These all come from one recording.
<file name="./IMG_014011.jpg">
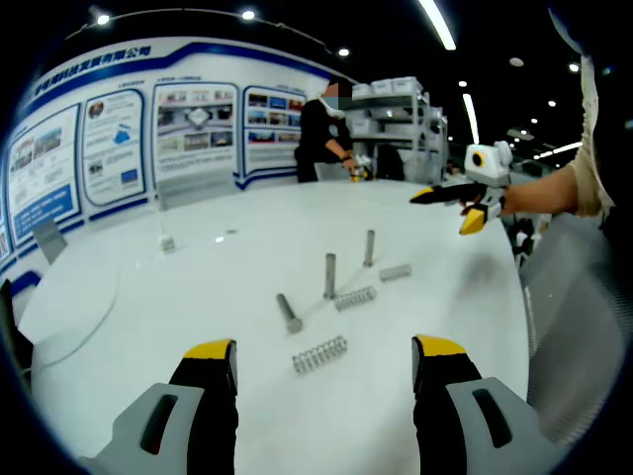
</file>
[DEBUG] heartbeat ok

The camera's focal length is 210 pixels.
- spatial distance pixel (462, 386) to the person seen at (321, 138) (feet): 5.3
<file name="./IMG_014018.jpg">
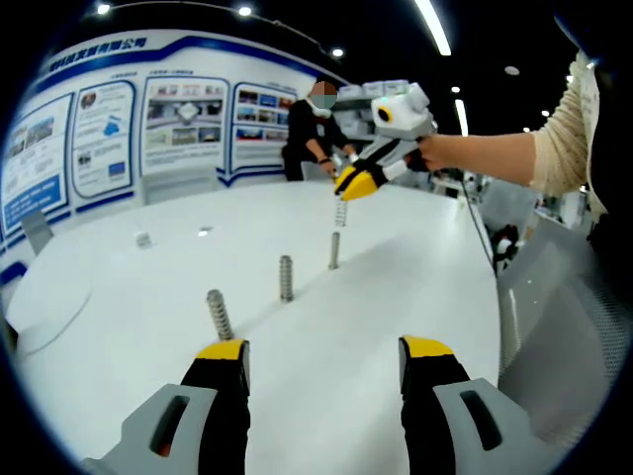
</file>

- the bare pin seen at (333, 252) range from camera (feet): 1.0
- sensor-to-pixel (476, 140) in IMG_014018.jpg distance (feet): 0.7
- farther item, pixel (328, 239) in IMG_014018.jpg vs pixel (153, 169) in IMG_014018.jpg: pixel (153, 169) in IMG_014018.jpg
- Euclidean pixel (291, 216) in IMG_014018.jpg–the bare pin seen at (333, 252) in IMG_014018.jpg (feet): 1.0
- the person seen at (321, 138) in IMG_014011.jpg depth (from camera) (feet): 4.7
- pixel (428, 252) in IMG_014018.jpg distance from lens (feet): 1.3
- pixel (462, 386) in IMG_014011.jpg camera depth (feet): 0.2
